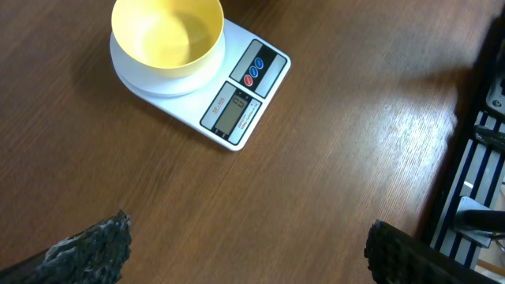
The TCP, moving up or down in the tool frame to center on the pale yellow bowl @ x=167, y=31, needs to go 2.3in up.
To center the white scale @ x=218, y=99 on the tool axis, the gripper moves 1.7in left and 0.9in down.
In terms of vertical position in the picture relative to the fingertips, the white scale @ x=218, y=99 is further up.
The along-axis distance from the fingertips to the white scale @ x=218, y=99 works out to 9.7in.
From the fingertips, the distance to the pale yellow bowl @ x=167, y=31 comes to 11.8in.
